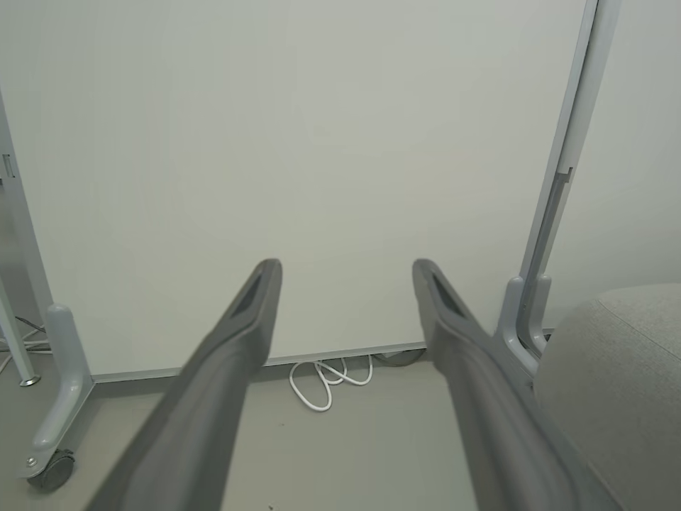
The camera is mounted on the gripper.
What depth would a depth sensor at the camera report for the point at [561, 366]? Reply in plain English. About 0.565 m from the camera.
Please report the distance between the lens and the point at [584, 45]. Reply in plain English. Its depth is about 0.613 m.
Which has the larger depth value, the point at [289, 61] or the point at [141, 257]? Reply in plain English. The point at [141, 257] lies farther out.
